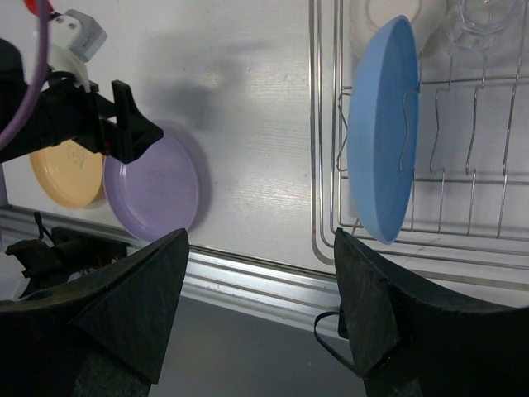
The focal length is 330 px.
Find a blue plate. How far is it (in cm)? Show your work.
Position in the image: (381, 153)
Endpoints: (377, 239), (387, 23)
Size in the image = sqrt((387 - 377)^2 + (239 - 23)^2) = 216 px
Physical size ≈ 16.7 cm
Distance = focal length * physical size / size in the image = 330 * 16.7 / 216 = 25.5 cm
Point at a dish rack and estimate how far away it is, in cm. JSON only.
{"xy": [467, 217], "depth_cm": 38.6}
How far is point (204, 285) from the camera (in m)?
0.561
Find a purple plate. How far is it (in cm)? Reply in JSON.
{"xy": [151, 192], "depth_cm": 56.7}
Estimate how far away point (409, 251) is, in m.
0.421
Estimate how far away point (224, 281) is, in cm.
54.3
